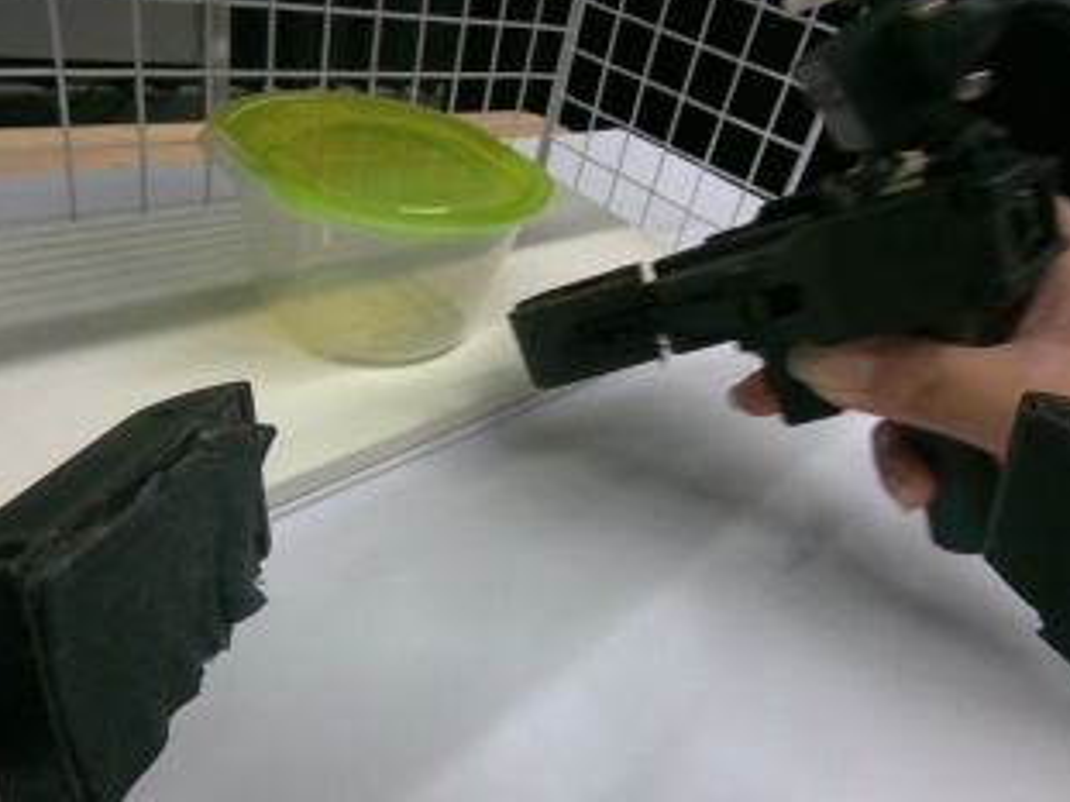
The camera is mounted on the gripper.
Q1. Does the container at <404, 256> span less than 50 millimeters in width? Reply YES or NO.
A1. NO

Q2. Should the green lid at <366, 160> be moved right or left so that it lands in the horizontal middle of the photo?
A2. Right

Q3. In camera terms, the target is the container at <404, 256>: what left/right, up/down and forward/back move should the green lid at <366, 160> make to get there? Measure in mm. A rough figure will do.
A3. 21 millimeters right, 40 millimeters down and 38 millimeters back

